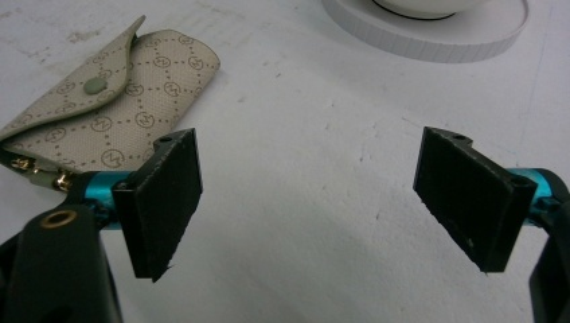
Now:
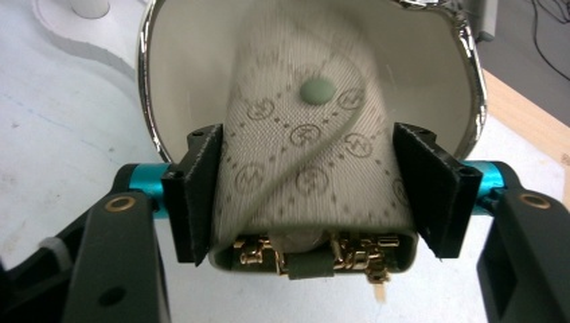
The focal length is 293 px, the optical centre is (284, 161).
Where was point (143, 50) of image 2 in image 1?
out of view
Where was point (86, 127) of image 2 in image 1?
out of view
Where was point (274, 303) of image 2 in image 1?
[431, 82]
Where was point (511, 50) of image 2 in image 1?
out of view
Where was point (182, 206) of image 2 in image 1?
on the gripper
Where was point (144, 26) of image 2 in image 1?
out of view
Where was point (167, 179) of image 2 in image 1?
on the gripper
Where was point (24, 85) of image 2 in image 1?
out of view
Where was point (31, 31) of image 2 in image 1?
out of view
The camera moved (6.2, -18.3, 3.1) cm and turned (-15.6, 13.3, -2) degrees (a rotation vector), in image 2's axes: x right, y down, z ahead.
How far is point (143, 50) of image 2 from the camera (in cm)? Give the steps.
In image 1: out of view, so can't triangulate
Estimated depth: about 9.7 cm
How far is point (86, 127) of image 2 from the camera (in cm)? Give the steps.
In image 1: out of view, so can't triangulate
Estimated depth: about 16.5 cm
